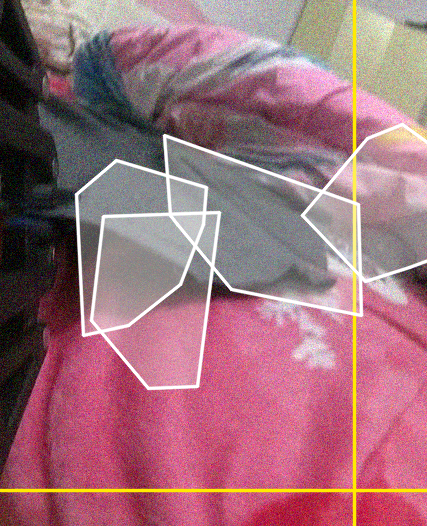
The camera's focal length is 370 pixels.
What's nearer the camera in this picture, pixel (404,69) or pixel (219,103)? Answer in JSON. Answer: {"result": "pixel (219,103)"}
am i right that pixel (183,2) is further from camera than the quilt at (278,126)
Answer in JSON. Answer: {"result": true}
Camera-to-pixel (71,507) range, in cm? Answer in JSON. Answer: {"result_cm": 8.7}
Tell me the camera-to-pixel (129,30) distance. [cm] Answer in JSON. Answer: {"result_cm": 63.8}
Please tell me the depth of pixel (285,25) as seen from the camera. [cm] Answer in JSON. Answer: {"result_cm": 218.0}
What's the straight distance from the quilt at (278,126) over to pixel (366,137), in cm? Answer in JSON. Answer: {"result_cm": 16.5}
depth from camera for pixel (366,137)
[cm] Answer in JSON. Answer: {"result_cm": 59.3}
